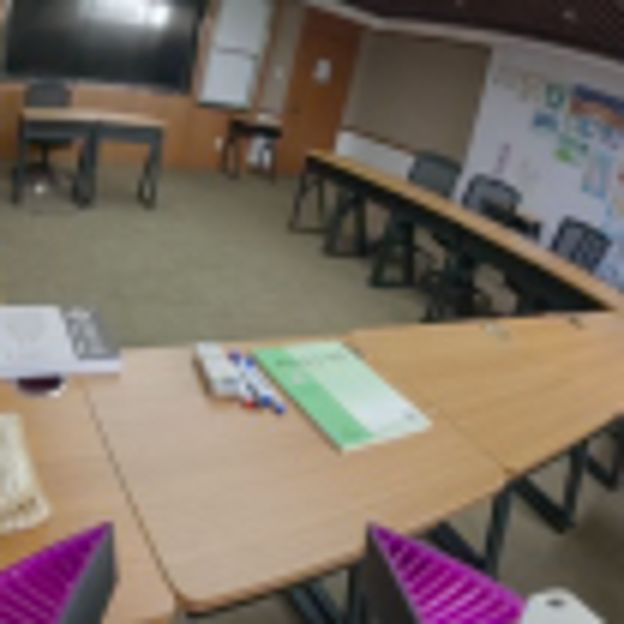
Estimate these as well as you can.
[request] Which is at less depth: the spot at pixel column 69, row 483 or the spot at pixel column 357, row 231? Reply in plain English.
[reply] Of the spot at pixel column 69, row 483 and the spot at pixel column 357, row 231, the camera is closer to the spot at pixel column 69, row 483.
[request] Compare the spot at pixel column 555, row 75 with the spot at pixel column 351, row 135: which one is closer to the camera? Reply in plain English.
[reply] Between the spot at pixel column 555, row 75 and the spot at pixel column 351, row 135, the one that comes first in depth is the spot at pixel column 555, row 75.
[request] As seen in the photo, which lies farther from the camera: the spot at pixel column 351, row 237 or the spot at pixel column 135, row 519? Reply in plain English.
[reply] Comparing the spot at pixel column 351, row 237 with the spot at pixel column 135, row 519, the object at greater depth is the spot at pixel column 351, row 237.
[request] how far between the spot at pixel column 351, row 237 and the spot at pixel column 621, row 615
Reply in plain English.
[reply] Going straight from the spot at pixel column 351, row 237 to the spot at pixel column 621, row 615 covers 4.07 meters.
